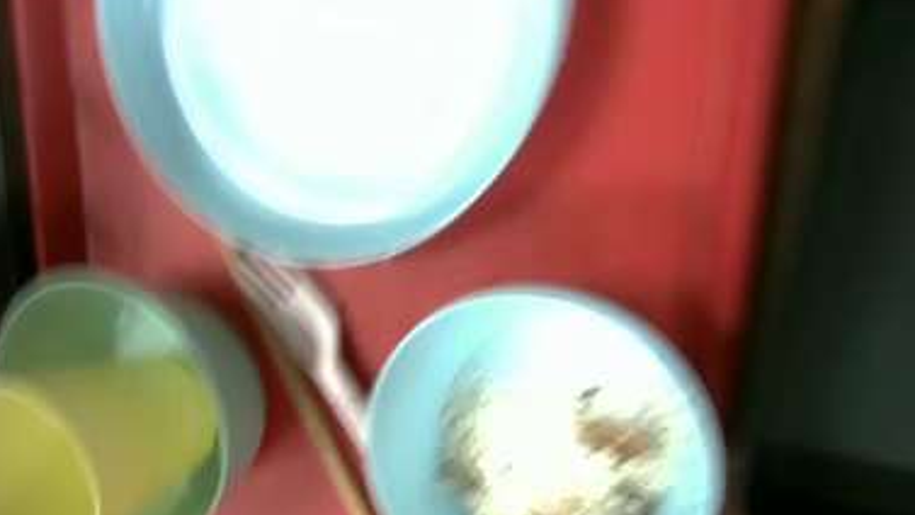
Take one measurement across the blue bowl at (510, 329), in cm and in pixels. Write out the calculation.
Real span ≈ 12.2 cm
Opposite edges: (370, 457), (722, 457)
Span in the image = 722 − 370 = 352 px
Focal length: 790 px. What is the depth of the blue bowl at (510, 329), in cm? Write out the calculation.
Distance = focal length × real span ÷ span in the image = 790 × 12.2 ÷ 352 = 27.4 cm
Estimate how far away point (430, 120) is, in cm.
28.9
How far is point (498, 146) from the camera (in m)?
0.272
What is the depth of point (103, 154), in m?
0.346
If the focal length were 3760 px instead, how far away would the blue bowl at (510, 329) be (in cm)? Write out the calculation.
Distance = focal length × real span ÷ span in the image = 3760 × 12.2 ÷ 352 = 130.3 cm
